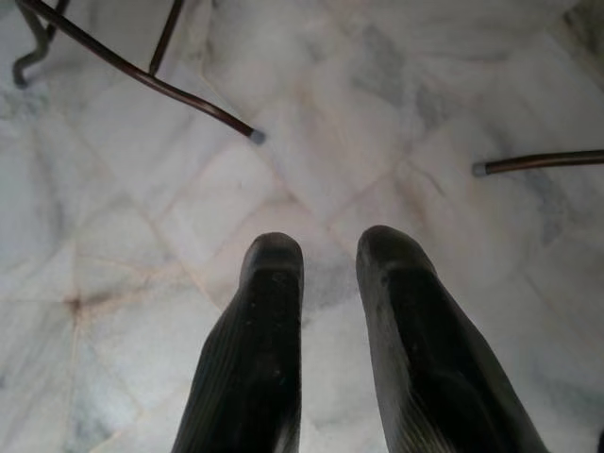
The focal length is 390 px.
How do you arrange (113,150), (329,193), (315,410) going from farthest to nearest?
1. (113,150)
2. (329,193)
3. (315,410)

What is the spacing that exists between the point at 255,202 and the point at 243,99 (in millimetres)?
240

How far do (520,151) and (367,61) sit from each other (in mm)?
366

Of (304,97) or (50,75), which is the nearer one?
(304,97)

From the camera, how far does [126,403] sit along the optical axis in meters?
0.713

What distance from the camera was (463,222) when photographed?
0.695 m

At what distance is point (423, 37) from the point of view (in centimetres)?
82.7

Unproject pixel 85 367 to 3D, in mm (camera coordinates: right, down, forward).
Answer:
(-424, 272, 743)

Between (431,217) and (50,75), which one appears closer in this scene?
(431,217)

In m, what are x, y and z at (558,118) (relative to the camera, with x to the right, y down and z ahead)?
(0.532, -0.228, 0.787)

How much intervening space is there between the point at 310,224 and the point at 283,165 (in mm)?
136

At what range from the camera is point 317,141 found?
2.544 feet

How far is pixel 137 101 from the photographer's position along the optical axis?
2.828ft

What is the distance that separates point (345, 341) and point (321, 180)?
0.995 feet

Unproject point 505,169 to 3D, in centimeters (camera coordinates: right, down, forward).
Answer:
(37.4, -10.8, 70.1)

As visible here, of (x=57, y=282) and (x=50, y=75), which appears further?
(x=50, y=75)

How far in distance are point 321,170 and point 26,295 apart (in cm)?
67.1

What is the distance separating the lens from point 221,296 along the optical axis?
0.725 m

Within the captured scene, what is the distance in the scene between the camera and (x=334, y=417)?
2.113ft

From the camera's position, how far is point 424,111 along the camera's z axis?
78.5 centimetres

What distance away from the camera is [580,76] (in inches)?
31.60

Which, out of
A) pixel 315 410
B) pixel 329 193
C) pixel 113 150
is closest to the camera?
pixel 315 410

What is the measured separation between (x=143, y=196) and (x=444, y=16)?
765 millimetres
